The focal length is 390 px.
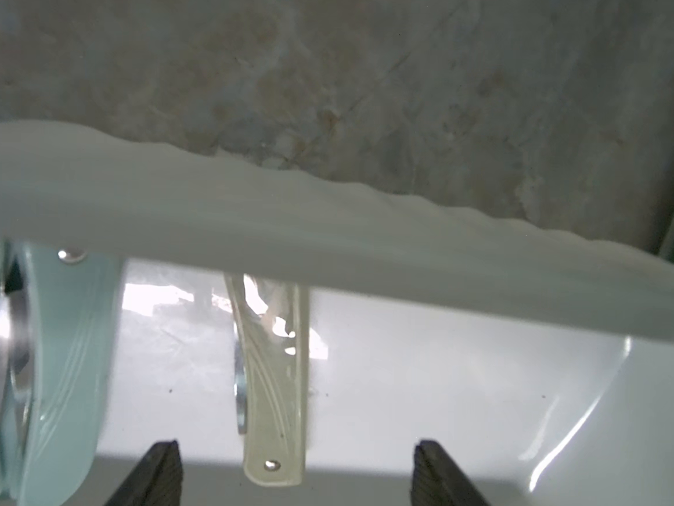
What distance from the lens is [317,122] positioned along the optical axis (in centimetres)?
10.2

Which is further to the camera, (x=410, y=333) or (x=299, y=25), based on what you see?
(x=410, y=333)

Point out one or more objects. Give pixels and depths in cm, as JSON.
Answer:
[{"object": "fruit knife", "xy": [277, 384], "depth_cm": 12.8}]

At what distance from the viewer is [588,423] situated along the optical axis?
179 mm

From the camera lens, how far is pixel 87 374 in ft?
0.342

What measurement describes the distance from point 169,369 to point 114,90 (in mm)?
79

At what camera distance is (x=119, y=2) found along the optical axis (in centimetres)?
8.0

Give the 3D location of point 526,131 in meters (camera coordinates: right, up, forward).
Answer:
(0.052, 0.032, 0.115)

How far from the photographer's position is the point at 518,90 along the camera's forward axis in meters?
0.110

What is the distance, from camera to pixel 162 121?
0.303ft

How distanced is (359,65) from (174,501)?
0.354 feet

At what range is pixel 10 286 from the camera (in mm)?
86

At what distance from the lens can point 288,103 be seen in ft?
0.321

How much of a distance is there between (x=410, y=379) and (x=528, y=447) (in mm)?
74

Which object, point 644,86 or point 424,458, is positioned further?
point 644,86

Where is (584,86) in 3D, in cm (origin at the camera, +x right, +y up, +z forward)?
(6.6, 4.3, 11.4)

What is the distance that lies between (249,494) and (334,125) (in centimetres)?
13.2

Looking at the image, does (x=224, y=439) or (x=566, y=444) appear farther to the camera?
(x=566, y=444)
